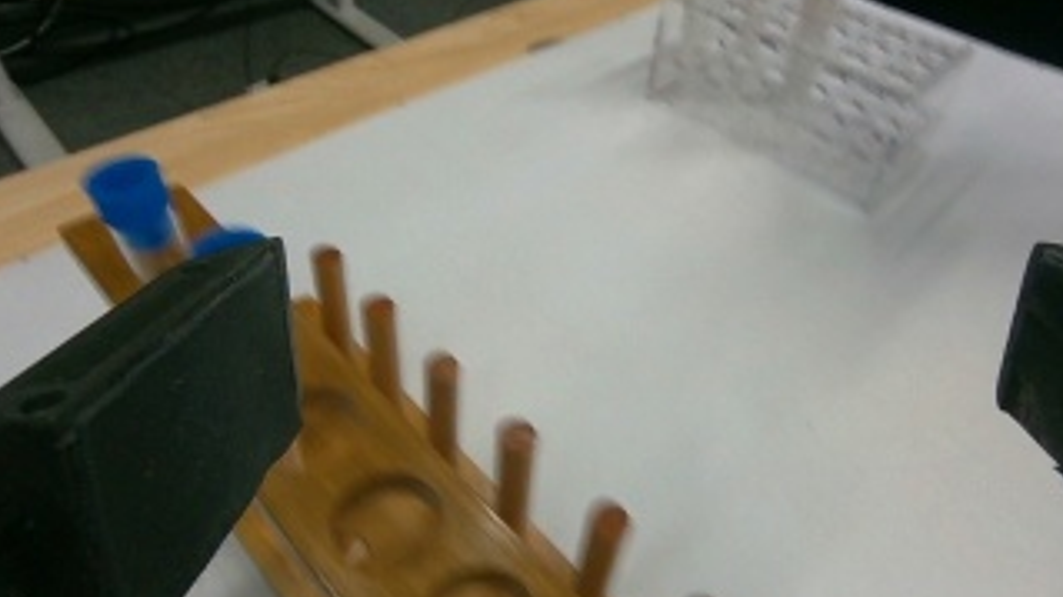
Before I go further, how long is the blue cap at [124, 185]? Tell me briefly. 0.9 inches, roughly.
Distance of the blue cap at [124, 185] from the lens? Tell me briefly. About 6.6 inches.
